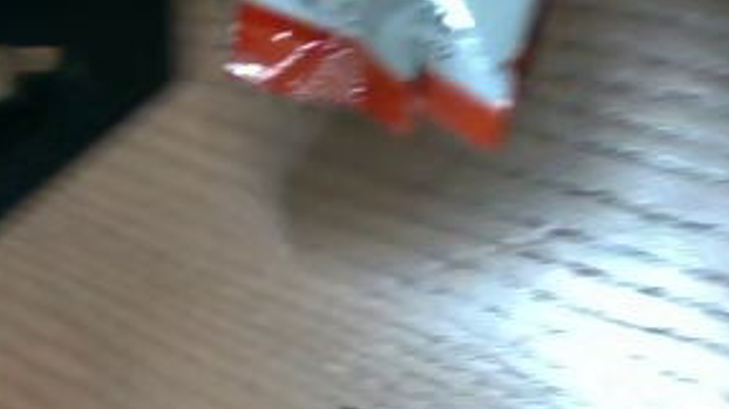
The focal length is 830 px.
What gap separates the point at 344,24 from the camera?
3.69 inches

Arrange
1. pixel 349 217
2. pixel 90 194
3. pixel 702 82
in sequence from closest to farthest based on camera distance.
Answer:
pixel 702 82, pixel 349 217, pixel 90 194

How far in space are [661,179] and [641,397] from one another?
0.030 m

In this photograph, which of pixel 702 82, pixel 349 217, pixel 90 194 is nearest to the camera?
pixel 702 82

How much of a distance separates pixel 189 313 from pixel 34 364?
4.9 cm

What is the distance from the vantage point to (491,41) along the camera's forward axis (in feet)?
0.287

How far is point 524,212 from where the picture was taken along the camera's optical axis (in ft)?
0.320

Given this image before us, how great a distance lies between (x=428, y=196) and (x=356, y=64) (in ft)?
0.063

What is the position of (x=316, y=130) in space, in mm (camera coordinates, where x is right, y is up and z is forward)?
(-6, 10, 108)

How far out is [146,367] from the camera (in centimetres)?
14.7

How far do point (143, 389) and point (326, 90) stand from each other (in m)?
0.079

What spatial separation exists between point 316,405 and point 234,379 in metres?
0.016

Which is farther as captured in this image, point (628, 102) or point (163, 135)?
point (163, 135)

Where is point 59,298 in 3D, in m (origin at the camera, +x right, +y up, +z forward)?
(-0.055, -0.017, 0.151)

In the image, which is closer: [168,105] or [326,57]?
[326,57]

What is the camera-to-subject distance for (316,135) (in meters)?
0.108

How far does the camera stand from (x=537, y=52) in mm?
88

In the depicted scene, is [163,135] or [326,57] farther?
[163,135]

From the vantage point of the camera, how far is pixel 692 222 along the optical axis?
8.8cm

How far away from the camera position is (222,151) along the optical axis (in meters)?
0.117

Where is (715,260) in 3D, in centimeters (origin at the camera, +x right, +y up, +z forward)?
(3.9, -0.6, 8.9)

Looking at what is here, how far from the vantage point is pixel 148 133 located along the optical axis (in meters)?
0.122
